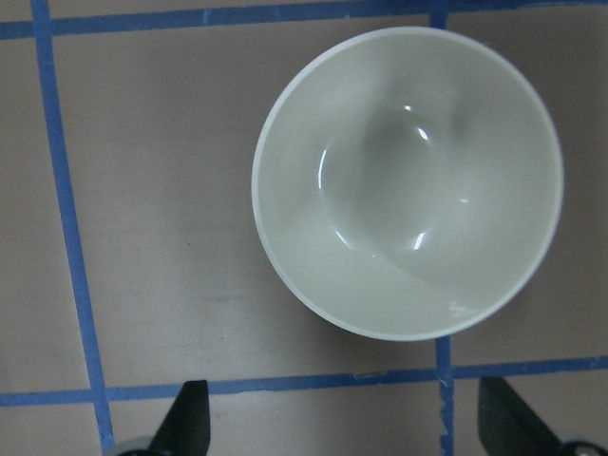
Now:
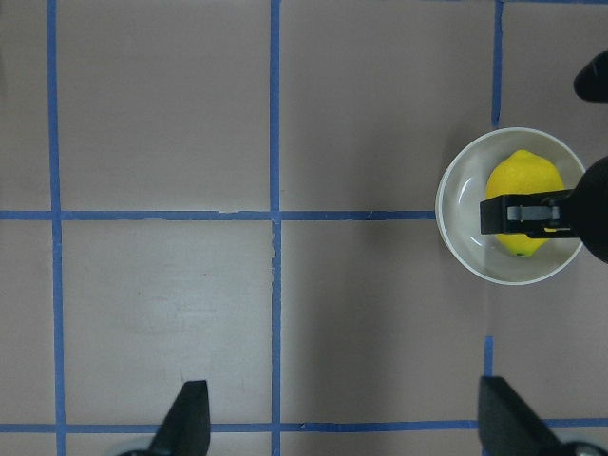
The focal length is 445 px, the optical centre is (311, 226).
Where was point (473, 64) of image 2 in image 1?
out of view
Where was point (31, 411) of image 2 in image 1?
out of view
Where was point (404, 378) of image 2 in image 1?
out of view
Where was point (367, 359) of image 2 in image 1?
out of view
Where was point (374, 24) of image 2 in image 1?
out of view
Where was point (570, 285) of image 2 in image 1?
out of view
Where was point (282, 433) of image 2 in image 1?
out of view
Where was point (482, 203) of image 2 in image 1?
moved
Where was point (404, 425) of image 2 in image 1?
out of view
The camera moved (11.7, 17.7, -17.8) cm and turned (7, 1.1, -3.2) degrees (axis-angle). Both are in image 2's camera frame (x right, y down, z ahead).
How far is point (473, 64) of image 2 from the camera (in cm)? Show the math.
Same point in image 1: out of view, so can't triangulate
Depth ≈ 47.0 cm
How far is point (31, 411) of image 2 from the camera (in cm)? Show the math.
Same point in image 1: out of view, so can't triangulate
Depth ≈ 50.5 cm
